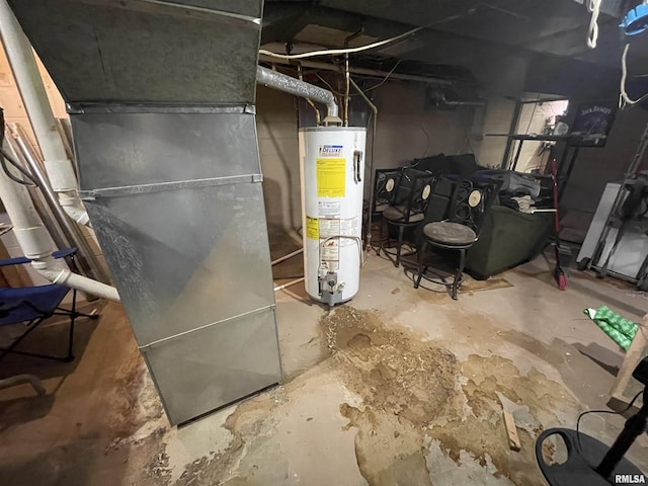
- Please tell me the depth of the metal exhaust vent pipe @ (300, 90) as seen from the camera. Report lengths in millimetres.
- Maybe 1897 mm.
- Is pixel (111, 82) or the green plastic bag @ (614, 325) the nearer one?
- Pixel (111, 82) is nearer the lens.
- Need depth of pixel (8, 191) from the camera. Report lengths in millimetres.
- Roughly 1627 mm.
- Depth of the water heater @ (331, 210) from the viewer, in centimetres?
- It's about 234.0 cm away.
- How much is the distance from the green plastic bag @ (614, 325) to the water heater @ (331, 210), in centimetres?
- Straight line: 226.5 cm.
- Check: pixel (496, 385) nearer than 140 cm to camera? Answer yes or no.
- no
